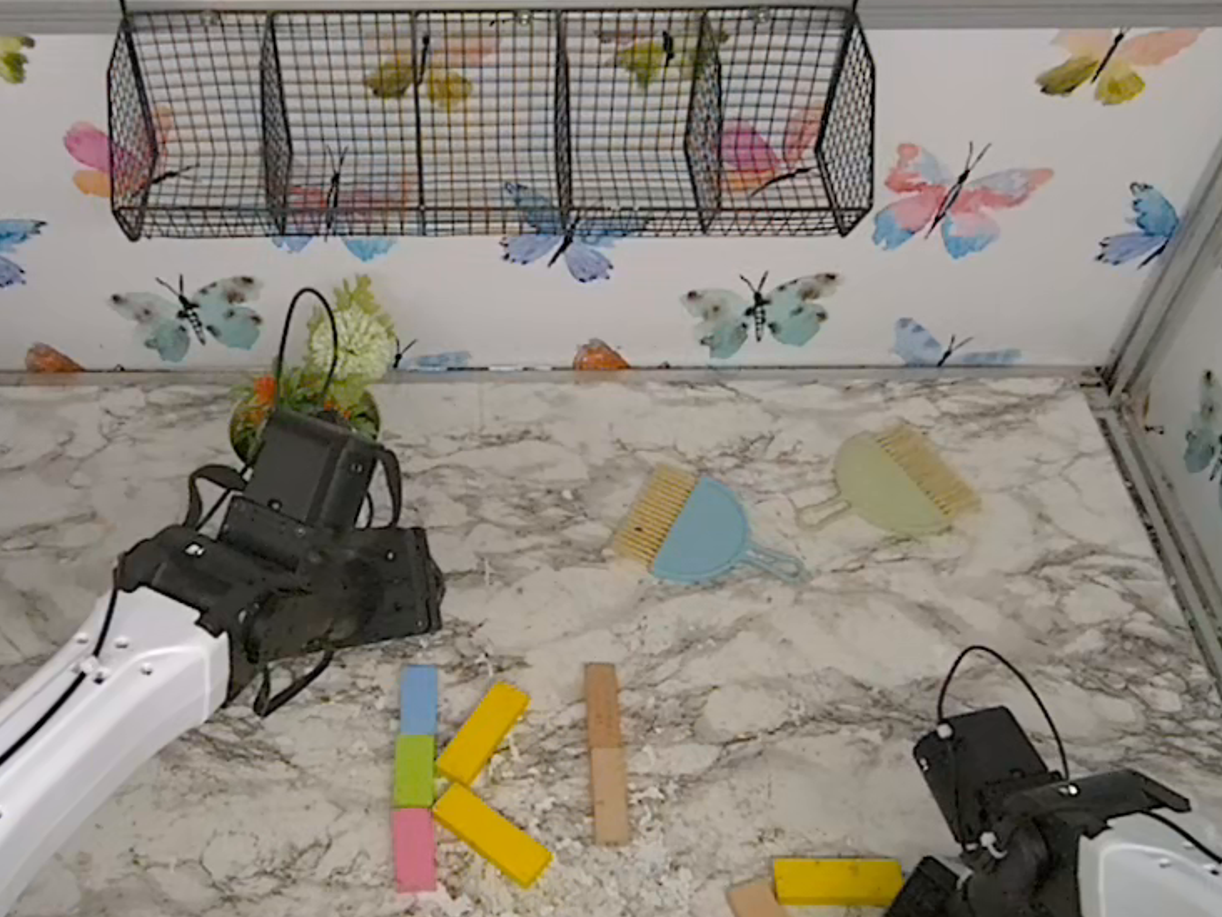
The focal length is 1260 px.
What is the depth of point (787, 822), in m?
0.94
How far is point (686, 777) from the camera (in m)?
0.97
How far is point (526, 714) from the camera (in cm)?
100.3
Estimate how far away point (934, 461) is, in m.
1.17
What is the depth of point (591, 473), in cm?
116.1
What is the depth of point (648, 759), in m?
0.98
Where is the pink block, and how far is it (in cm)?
(413, 835), 93.1 cm
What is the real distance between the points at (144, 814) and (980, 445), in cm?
81.7
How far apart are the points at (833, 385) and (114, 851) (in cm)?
78.7
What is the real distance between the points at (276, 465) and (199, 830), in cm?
40.2
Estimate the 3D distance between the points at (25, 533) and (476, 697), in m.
0.43
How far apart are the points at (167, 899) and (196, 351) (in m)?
0.56
